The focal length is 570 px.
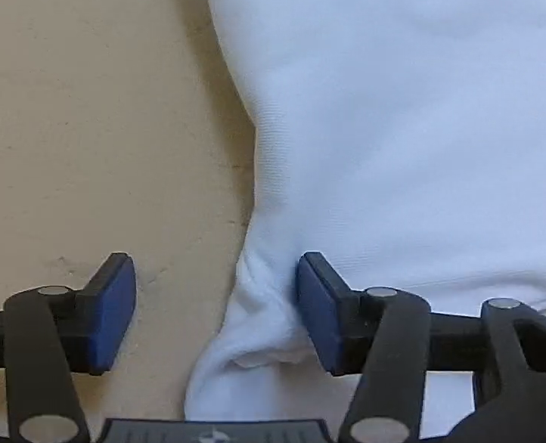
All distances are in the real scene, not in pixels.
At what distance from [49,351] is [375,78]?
0.522 ft

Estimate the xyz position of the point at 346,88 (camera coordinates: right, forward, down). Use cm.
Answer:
(2.7, 19.7, -4.7)

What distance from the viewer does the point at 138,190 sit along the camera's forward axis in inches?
7.58

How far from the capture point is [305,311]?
0.146 meters

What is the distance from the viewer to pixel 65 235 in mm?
181

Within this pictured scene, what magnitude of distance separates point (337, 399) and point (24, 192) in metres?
0.125

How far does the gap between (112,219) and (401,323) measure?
118mm

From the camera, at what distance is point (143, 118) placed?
0.204 meters

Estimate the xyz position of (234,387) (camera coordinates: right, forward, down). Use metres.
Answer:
(-0.010, 0.155, 0.047)

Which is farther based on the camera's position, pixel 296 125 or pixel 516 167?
pixel 516 167

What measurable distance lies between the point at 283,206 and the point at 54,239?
78 mm

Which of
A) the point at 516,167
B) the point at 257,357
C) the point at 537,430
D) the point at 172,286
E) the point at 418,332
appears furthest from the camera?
the point at 516,167

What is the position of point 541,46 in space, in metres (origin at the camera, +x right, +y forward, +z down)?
(0.140, 0.255, -0.084)

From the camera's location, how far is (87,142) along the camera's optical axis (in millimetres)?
196

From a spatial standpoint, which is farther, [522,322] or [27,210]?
[27,210]

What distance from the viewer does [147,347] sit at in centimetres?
17.2

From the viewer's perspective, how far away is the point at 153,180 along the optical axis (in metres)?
0.195

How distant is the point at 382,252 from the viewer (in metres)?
0.174

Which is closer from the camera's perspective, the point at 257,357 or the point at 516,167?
the point at 257,357

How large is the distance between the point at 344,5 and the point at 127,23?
0.299 ft

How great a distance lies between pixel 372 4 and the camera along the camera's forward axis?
8.59 inches

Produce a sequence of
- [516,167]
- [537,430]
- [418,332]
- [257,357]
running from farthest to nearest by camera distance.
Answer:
1. [516,167]
2. [257,357]
3. [418,332]
4. [537,430]

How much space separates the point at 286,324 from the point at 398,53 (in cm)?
12.0
